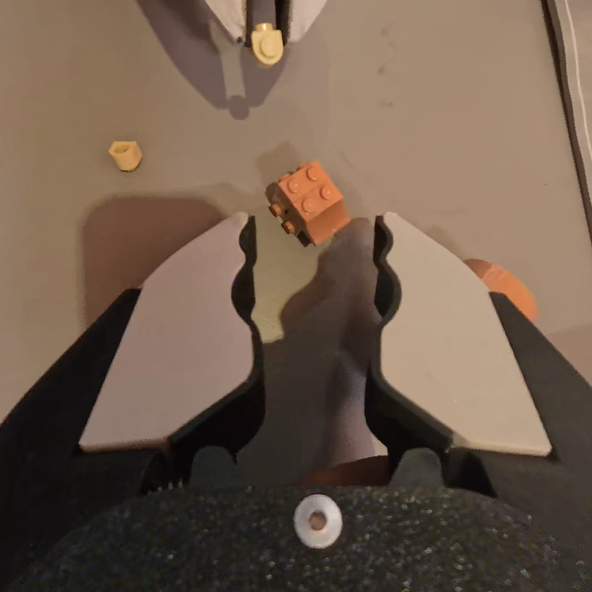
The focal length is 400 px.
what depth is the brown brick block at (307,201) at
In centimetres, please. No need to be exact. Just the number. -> 13
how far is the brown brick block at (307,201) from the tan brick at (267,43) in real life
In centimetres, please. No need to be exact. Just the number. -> 5
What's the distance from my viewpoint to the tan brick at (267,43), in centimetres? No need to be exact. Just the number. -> 10
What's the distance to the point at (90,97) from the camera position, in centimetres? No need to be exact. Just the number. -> 14
